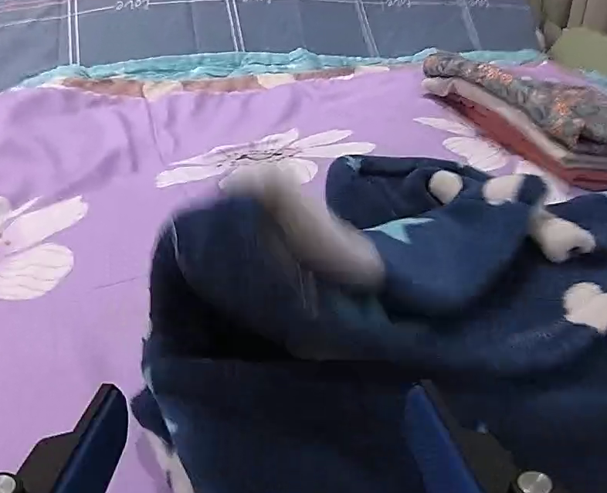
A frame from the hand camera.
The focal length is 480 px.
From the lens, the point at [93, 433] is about 88 mm away.
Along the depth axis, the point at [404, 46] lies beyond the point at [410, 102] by 383 mm.
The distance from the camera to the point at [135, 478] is 200 mm.
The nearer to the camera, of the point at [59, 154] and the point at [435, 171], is the point at [435, 171].
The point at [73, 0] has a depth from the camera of 751 mm.
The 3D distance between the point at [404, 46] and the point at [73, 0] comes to 726 mm.
